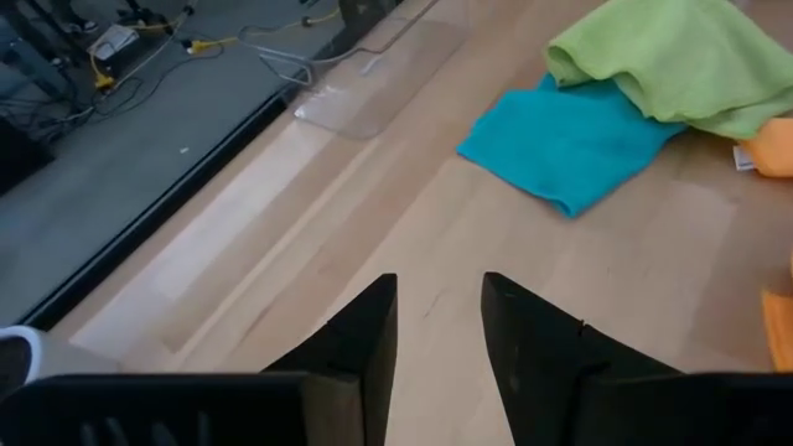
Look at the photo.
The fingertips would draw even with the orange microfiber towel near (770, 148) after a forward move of 21 cm.
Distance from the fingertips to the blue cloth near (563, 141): 31 cm.
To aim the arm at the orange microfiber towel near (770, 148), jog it 28 cm right and 1 cm up.
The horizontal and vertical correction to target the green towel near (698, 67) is 24 cm right and 7 cm up.
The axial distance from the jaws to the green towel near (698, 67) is 26 cm.
